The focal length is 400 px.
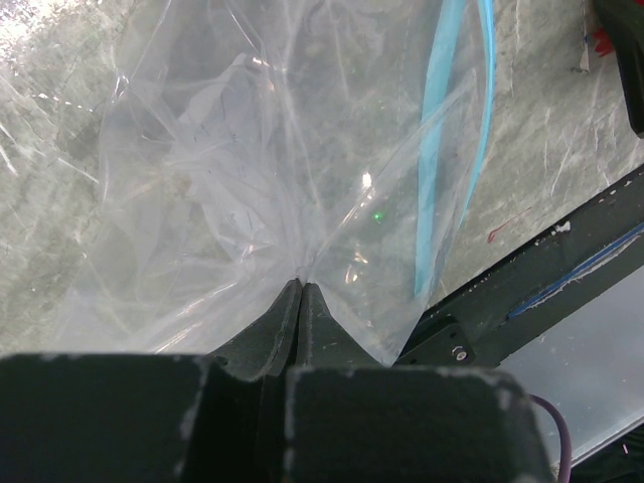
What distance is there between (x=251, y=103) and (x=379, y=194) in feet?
0.314

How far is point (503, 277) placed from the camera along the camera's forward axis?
0.326 m

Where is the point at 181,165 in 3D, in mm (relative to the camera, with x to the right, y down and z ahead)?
(-70, -39, 197)

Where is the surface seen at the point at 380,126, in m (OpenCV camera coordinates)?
(0.034, -0.066, 0.221)

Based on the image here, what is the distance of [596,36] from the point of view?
23.3 cm

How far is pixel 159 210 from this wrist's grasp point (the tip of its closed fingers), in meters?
0.103

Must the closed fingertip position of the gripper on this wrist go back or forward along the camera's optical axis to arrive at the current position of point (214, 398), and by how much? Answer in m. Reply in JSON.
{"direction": "back", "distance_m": 0.109}

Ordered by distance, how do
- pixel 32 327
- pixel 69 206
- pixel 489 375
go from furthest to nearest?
pixel 32 327
pixel 69 206
pixel 489 375

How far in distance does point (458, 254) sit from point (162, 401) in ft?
0.950

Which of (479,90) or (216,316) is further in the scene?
(216,316)

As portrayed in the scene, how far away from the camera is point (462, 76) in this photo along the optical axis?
0.220 meters

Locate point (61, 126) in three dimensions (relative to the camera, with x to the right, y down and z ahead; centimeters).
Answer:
(-11.5, -5.2, 17.3)

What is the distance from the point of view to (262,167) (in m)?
0.210

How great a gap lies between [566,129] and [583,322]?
0.233m

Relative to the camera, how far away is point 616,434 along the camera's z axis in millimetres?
630

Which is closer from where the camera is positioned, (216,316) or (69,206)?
(69,206)

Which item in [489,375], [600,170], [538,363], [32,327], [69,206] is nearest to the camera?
[489,375]

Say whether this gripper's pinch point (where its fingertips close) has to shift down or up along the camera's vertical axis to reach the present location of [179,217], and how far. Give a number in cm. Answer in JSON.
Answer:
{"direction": "up", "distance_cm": 3.2}

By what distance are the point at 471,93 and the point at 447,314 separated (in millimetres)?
180

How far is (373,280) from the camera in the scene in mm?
281

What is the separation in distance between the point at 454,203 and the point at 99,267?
22.2 centimetres

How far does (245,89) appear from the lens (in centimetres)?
18.7

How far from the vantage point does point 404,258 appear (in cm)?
27.9

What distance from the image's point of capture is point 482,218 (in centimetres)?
28.5

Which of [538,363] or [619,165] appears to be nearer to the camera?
[619,165]

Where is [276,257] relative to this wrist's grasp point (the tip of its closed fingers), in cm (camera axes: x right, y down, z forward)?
(-2.1, -1.0, 9.2)

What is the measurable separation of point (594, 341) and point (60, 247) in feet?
1.658
